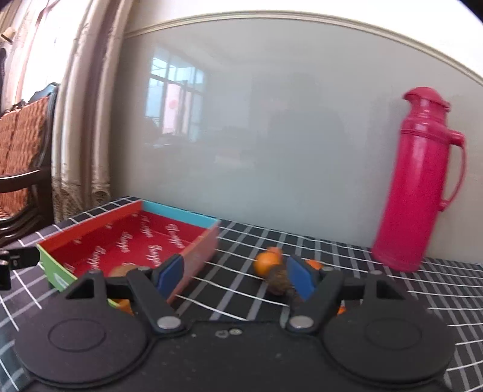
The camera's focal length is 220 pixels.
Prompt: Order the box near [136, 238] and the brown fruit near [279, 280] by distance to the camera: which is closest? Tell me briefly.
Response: The brown fruit is closer.

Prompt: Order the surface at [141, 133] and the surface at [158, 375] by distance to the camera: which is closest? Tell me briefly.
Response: The surface at [158, 375] is closer.

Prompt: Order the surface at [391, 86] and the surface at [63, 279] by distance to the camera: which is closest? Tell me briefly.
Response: The surface at [63, 279] is closer.

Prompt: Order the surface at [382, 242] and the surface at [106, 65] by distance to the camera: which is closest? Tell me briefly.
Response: The surface at [382, 242] is closer.

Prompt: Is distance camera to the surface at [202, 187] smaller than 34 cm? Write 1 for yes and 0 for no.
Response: 0

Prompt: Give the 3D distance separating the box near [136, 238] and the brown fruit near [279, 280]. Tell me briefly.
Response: 26.3 cm

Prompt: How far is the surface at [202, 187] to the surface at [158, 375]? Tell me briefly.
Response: Around 56.0 cm.

